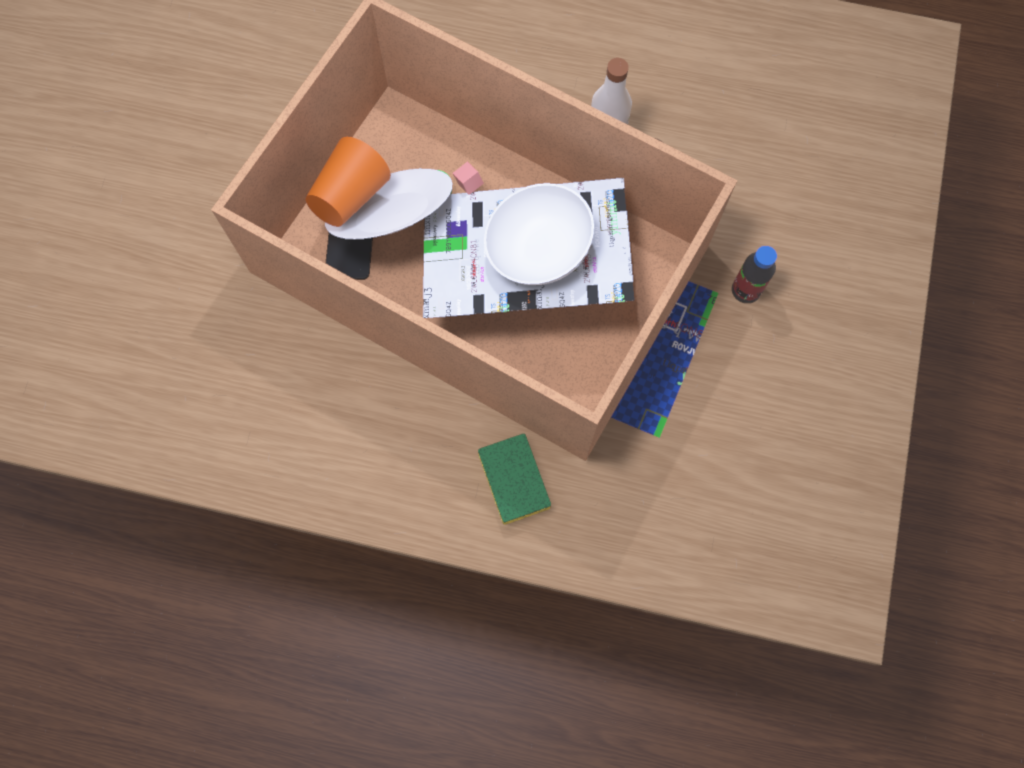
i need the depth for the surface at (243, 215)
Approximately 1.49 m.
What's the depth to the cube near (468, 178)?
The depth is 1.53 m.
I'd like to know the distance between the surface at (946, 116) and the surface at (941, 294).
Best guess: 0.79 m.
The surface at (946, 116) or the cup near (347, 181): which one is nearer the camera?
The cup near (347, 181) is closer.
